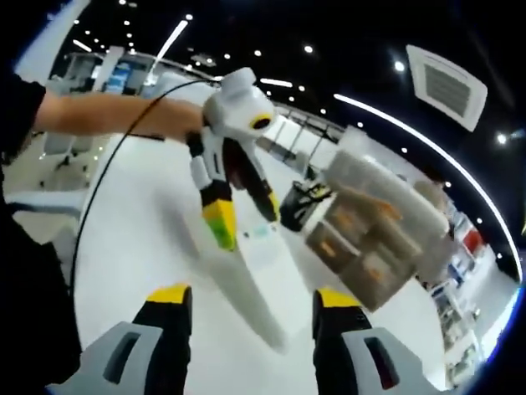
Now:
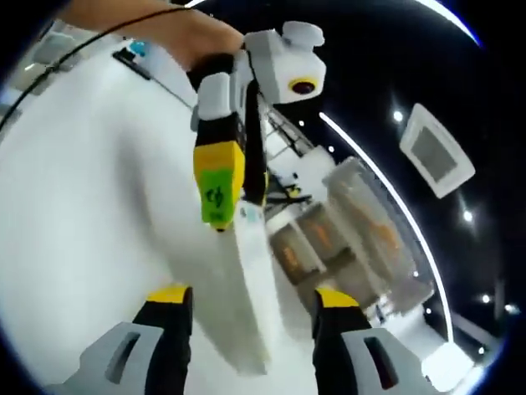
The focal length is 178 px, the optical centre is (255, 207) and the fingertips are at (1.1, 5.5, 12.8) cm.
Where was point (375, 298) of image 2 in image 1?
[414, 268]
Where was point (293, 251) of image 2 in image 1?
[329, 243]
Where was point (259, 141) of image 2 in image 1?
[255, 173]
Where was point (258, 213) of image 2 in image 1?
[271, 227]
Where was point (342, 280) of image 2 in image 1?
[378, 258]
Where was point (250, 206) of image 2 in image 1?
[262, 227]
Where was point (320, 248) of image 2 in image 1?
[350, 234]
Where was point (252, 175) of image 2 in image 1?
[261, 198]
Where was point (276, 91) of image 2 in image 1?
[244, 134]
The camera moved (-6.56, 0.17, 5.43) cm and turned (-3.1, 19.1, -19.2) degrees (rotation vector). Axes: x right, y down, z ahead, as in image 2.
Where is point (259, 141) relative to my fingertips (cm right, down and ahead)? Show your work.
Match in image 1: (255, 173)
Lens distortion: small
With the camera's turn undone = (255, 173) rotated by (3.1, -19.1, 19.2) degrees = (208, 153)
Parallax in x = 208 - 259 = -51 px
Pixels from centre = 208 - 255 = -47 px
Depth = (focal length × move right - pixels from centre × move ahead) / parallax = (178 × (-6.56) - (-47) × 5.43) / (-51) = (-1167.68 - (-255.21)) / (-51) = -912.47 / (-51) = 17.9 cm
Right of the camera ≈ 0.4 cm
Down from the camera ≈ -6.9 cm
Offset = (right, down, depth) - fingertips = (0.4, -6.9, 17.9) - (1.1, 5.5, 12.8) = (-0.7, -12.4, 5.1) cm
If I closed now, would that point be between the fingertips? no
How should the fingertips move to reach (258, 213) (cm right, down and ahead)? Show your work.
Match in image 1: (271, 227)
Lens distortion: small
With the camera's turn undone = (271, 227) rotated by (3.1, -19.1, 19.2) degrees = (206, 212)
Parallax in x = 206 - 258 = -52 px
Pixels from centre = 206 - 255 = -49 px
Depth = (focal length × move right - pixels from centre × move ahead) / parallax = (178 × (-6.56) - (-49) × 5.43) / (-52) = (-1167.68 - (-266.07)) / (-52) = -901.61 / (-52) = 17.3 cm
Right of the camera = (x - centre x) × depth / focal length = (258 - 255) × 17.3 / 178 = 0.3 cm
Down from the camera = (y - centre y) × depth / focal length = (213 - 207) × 17.3 / 178 = 0.6 cm
Offset = (right, down, depth) - fingertips = (0.3, 0.6, 17.3) - (1.1, 5.5, 12.8) = (-0.8, -4.9, 4.5) cm
If I closed now, would that point be between the fingertips? no
